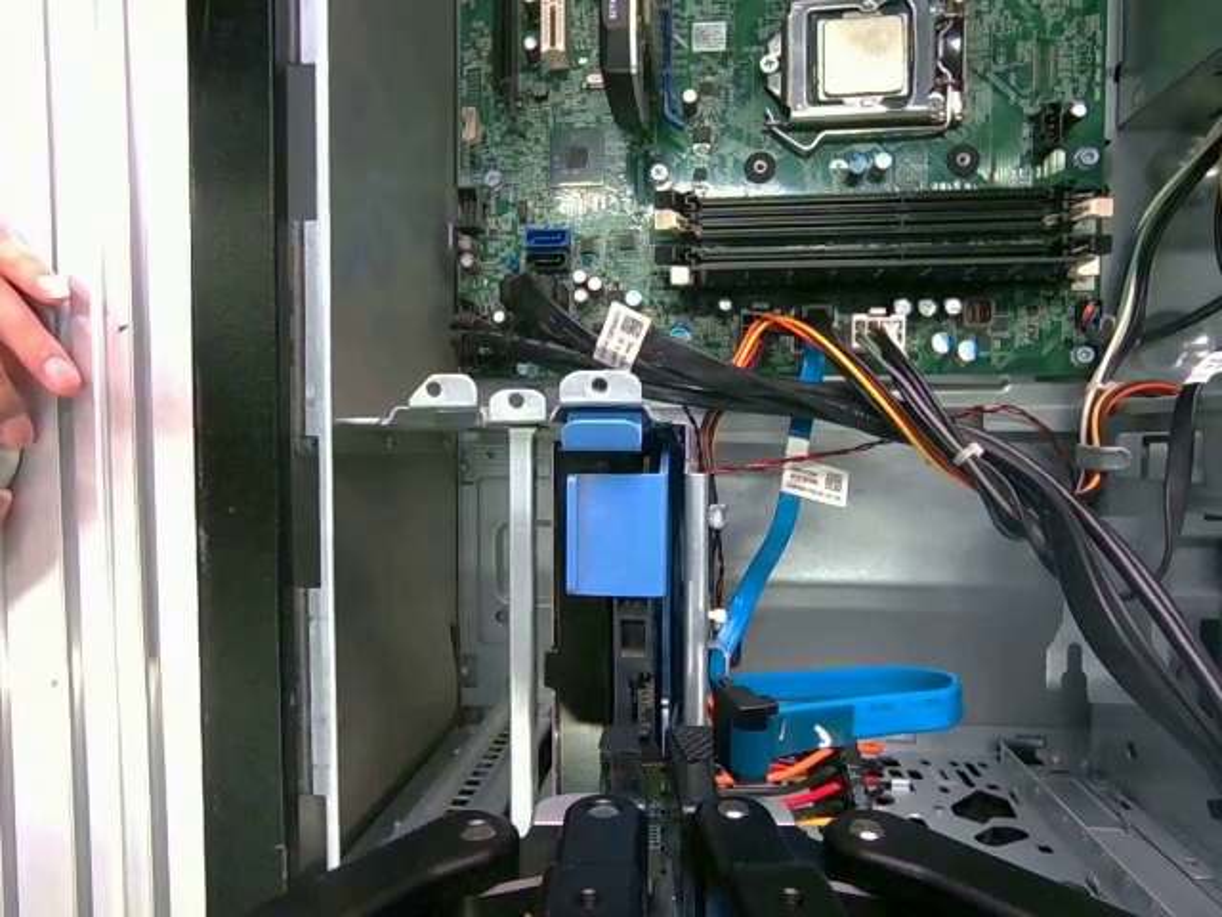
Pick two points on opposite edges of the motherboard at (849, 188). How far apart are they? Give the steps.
Physical size: about 23.9 cm
Edge pixels: (459, 188), (1104, 188)
Apparent size = 1104 - 459 = 645 px
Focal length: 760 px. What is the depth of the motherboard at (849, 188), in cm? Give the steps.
Depth = focal length * physical size / apparent size = 760 * 23.9 / 645 = 28.2 cm
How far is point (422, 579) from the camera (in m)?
0.272
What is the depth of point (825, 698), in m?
0.186
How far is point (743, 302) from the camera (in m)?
0.289
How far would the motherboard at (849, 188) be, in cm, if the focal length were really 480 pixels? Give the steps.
Depth = focal length * physical size / apparent size = 480 * 23.9 / 645 = 17.8 cm
